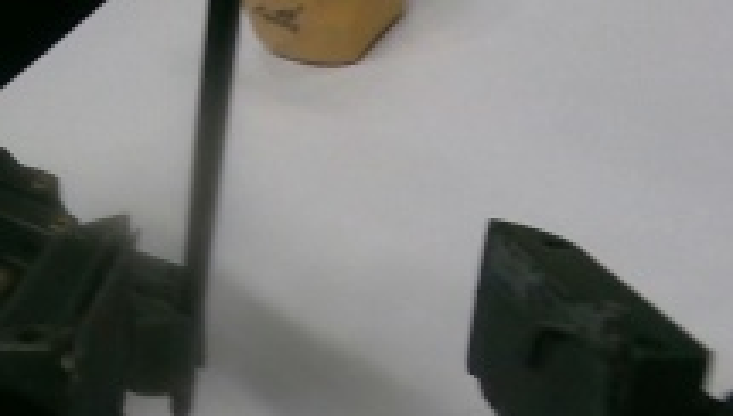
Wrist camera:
Along the viewing direction, how far away is the spot at column 236, row 247 (centimetres)? A rough figure will do.
32 cm
Depth of the spot at column 673, row 397 from the viewer (centimetres)? A rough figure will do.
8 cm
Distance of the spot at column 639, row 141 from the lens (centimetres)? A rough figure will do.
30 cm
distance camera the spot at column 359, row 63
In centimetres, please. A rough figure will do.
39 cm
Compute the depth of the spot at column 11, row 219 in camera coordinates. In centimetres, please. A rough figure will do.
18 cm
Determine whether the spot at column 267, row 107 is positioned at a distance of less than 50 cm from the camera.
yes
Please compute the straight-line distance between the spot at column 236, row 247 and the spot at column 281, row 131. In centimetres, please. A rough figure will do.
7 cm
Less than 20 cm from the camera: is that where the spot at column 281, row 131 is?
no
